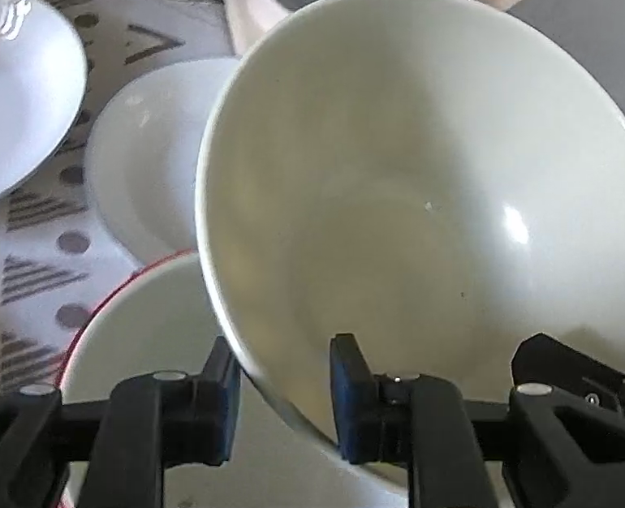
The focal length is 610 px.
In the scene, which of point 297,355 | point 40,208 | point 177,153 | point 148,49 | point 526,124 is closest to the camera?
point 297,355

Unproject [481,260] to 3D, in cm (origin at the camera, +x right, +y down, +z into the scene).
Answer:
(6.0, 0.3, 21.0)

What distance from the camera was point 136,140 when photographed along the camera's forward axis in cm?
33.8

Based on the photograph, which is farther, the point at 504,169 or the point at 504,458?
the point at 504,169

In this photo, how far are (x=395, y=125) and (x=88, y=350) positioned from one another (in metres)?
0.124

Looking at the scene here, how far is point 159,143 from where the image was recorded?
0.350 m

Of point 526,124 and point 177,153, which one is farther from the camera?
point 177,153

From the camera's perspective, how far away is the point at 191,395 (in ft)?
0.339

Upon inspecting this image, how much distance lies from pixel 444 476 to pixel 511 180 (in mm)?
149

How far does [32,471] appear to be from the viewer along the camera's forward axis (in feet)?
0.243

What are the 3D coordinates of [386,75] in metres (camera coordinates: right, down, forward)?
(0.024, -0.056, 0.185)

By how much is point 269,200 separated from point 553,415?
110mm

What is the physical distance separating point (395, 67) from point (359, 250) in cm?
6.1

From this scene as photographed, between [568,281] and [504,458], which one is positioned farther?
[568,281]

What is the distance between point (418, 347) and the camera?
0.640ft

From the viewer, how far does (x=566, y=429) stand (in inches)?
3.53

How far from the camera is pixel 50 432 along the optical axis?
0.084 m

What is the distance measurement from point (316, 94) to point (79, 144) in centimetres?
22.3

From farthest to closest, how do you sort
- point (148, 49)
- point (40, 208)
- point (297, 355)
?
point (148, 49)
point (40, 208)
point (297, 355)

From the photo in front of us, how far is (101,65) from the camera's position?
379 mm

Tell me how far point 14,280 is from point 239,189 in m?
0.194

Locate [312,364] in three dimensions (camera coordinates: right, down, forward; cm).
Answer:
(0.0, 3.2, 17.1)

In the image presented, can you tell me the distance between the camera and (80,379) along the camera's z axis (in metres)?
0.178
